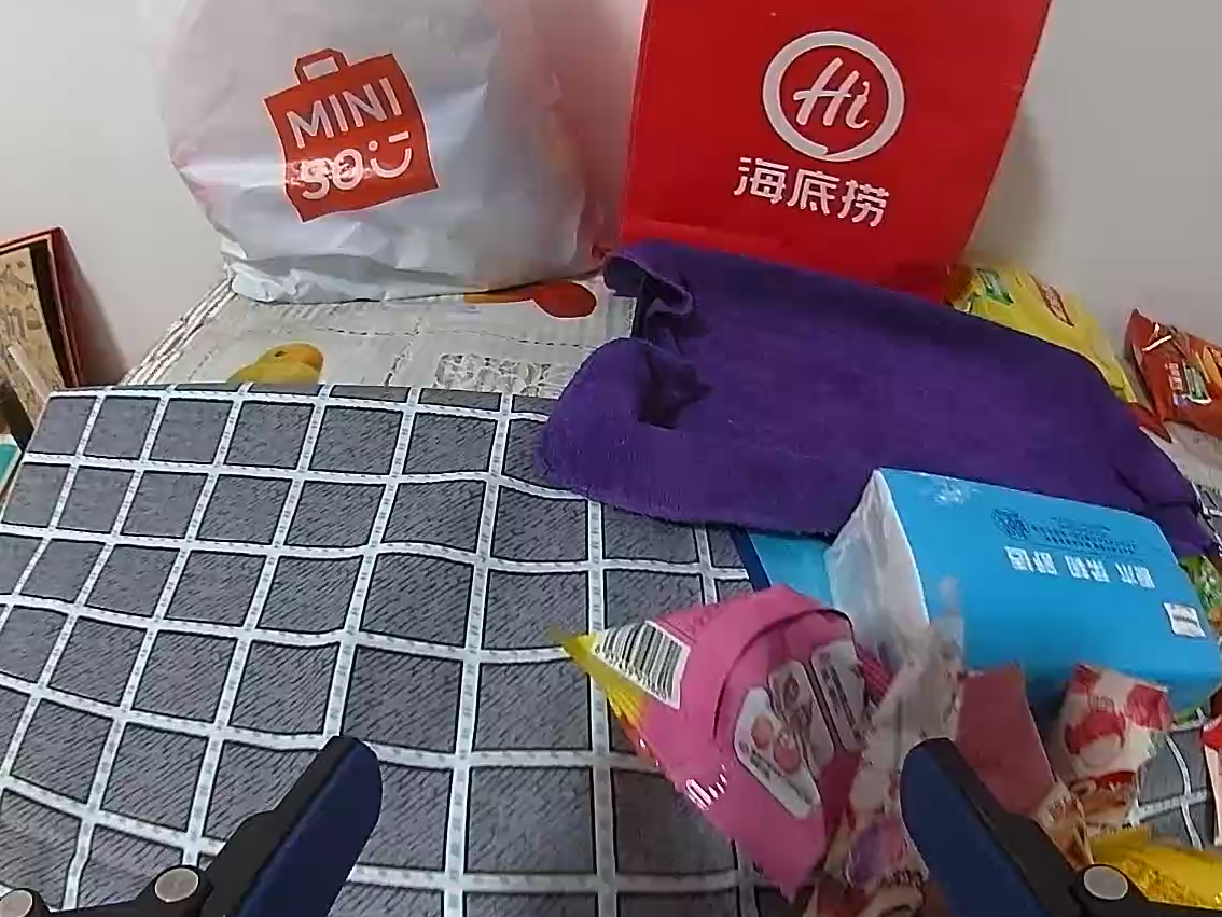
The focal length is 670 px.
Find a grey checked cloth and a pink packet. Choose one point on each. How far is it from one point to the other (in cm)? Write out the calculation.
Grey checked cloth: pixel (213, 581), depth: about 21.4 cm
Pink packet: pixel (752, 697), depth: about 14.7 cm
Gap in the image plane: about 18.9 cm
Depth gap = 21.4 - 14.7 = 6.7 cm
Total distance = sqrt(gap in the image plane^2 + depth gap^2) = sqrt(18.9^2 + 6.7^2) = 20.1 cm
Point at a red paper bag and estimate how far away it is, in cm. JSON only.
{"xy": [830, 75], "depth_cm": 29.2}
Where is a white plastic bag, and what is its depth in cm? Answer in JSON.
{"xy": [358, 95], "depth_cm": 26.1}
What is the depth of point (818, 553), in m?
0.265
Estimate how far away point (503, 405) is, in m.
0.289
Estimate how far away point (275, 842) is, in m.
0.074
